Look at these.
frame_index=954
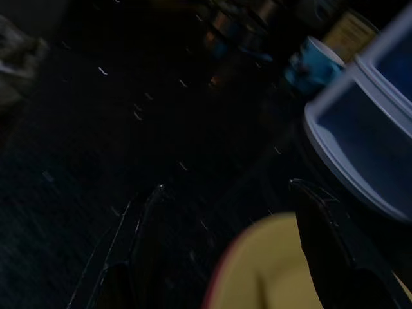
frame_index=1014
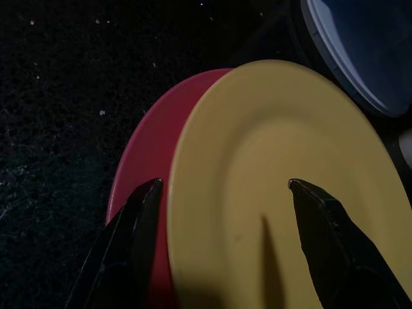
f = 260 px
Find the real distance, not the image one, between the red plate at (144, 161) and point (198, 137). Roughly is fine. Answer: 3 centimeters
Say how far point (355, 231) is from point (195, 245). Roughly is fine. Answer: 6 centimeters
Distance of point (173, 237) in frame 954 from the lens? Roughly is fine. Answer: 17 centimeters
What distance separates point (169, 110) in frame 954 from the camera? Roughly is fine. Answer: 27 centimeters
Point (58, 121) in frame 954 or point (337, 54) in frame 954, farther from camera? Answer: point (337, 54) in frame 954
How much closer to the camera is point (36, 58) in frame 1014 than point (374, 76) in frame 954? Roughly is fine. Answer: 19 centimeters
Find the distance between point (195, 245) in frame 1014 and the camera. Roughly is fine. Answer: 11 centimeters
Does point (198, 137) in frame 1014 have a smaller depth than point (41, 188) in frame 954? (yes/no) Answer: yes
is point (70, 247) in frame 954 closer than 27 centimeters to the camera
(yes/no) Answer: yes
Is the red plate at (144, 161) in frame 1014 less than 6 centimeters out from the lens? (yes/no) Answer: no
